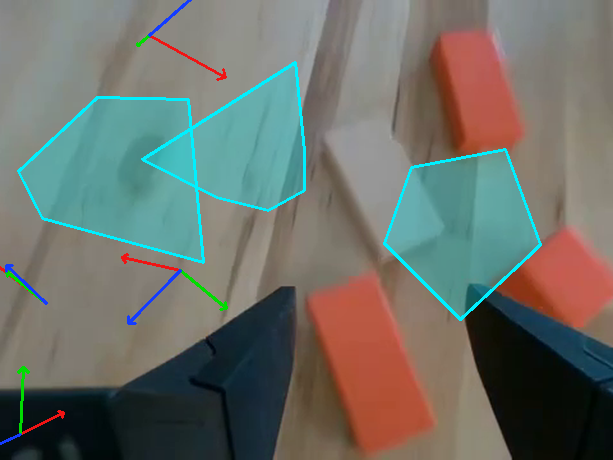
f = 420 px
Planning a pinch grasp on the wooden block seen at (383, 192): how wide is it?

approximately 0.033 m

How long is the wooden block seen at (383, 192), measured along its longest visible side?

approximately 0.061 m

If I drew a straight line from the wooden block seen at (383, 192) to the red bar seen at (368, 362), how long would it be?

approximately 0.069 m

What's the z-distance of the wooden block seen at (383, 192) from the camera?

approximately 0.177 m

